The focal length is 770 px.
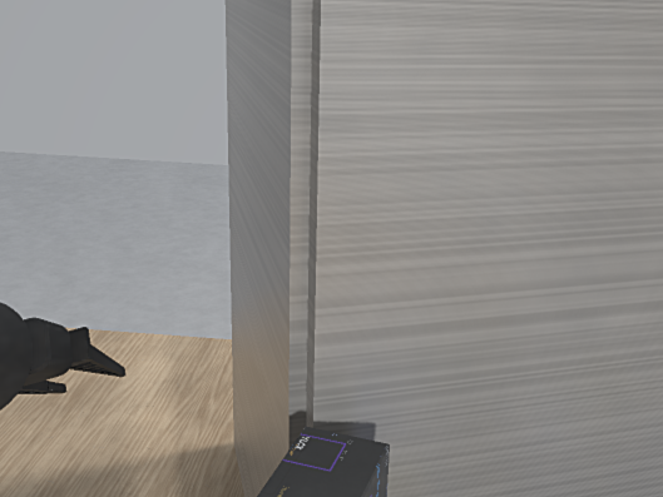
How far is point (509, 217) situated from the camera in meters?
0.327

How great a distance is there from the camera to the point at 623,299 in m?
0.357

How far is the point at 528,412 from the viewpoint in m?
0.367

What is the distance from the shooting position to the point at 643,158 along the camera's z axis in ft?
1.090

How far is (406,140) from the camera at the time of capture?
303 mm

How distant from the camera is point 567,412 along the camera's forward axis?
37.3cm

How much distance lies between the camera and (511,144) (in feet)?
1.032

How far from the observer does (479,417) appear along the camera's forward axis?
14.19 inches

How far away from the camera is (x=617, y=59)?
12.29 inches
